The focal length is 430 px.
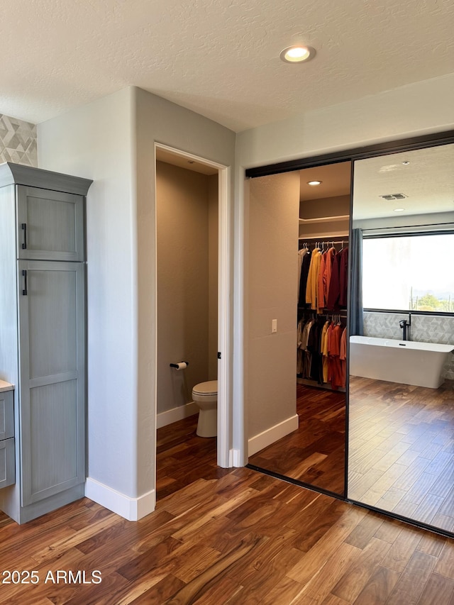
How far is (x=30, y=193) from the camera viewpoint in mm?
2535

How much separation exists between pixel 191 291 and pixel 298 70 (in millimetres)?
2650

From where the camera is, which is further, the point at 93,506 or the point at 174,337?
the point at 174,337

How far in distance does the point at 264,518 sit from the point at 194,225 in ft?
9.66

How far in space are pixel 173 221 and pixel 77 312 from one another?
1.81 meters

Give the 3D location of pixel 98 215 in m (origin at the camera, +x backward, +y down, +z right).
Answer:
(-2.76, -0.56, -0.82)

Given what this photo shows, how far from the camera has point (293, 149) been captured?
3000 mm

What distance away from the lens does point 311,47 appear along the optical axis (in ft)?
6.77

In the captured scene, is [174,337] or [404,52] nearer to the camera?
[404,52]

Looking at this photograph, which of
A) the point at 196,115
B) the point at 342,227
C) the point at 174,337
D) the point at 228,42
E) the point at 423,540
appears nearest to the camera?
the point at 228,42

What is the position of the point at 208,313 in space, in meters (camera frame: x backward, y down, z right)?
(-4.80, 0.12, -0.21)

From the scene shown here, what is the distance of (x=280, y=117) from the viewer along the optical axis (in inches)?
118

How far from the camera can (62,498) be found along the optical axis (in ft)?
9.15

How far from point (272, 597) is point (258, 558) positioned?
280mm

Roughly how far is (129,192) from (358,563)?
2.37 meters

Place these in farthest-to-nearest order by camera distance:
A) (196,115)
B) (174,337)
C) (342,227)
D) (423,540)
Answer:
(342,227)
(174,337)
(196,115)
(423,540)

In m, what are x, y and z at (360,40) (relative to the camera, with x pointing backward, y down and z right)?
(-2.00, -1.21, 0.62)

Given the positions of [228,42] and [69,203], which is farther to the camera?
[69,203]

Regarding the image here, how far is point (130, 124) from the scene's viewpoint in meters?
2.52

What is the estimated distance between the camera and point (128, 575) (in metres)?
2.13

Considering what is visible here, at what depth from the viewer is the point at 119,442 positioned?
2684 mm

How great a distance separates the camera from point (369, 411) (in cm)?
279

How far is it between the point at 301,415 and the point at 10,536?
9.71 feet
